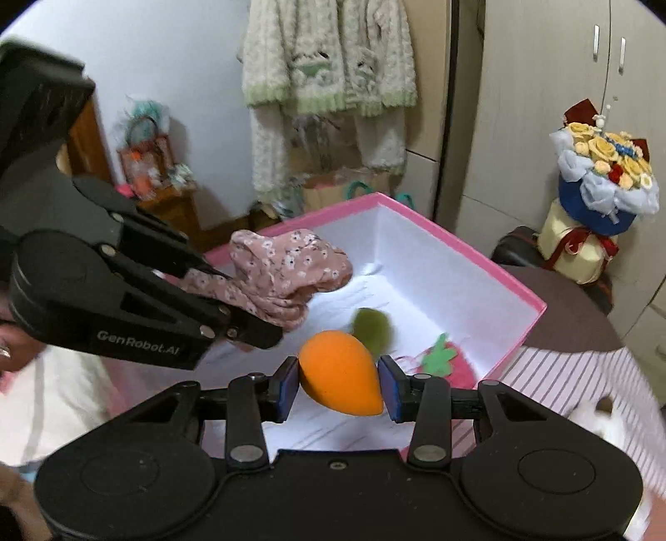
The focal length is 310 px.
**Question:** Work out how far the spot at (90, 266) is from the camera's viewpoint.
**Answer:** 8.6cm

**Question:** Find which of the orange plush carrot at (339, 370) and the cloth at (287, 266) lies farther from the camera.
**Answer:** The cloth

**Question:** Camera distance of the spot at (494, 387)?
**Answer:** 8.6cm

**Question:** Please identify which of the spot at (317, 368) and the spot at (551, 291) is nearest the camera.
**Answer:** The spot at (317, 368)

**Question:** Depth reading at the spot at (185, 419)?
**Answer:** 6.7cm

